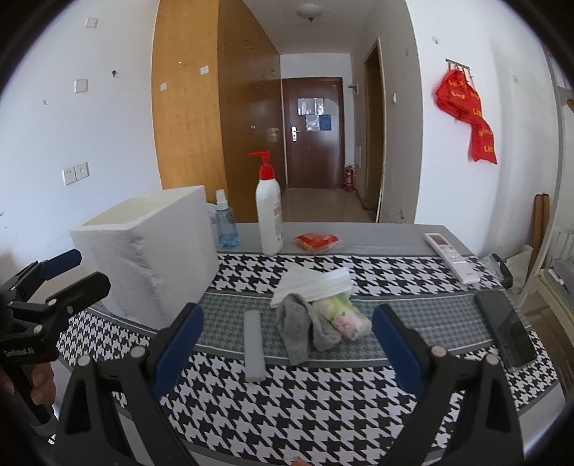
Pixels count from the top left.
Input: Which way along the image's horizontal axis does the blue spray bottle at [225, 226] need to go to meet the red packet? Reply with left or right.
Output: right
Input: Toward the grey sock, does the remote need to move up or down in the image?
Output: down
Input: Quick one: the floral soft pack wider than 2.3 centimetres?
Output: yes
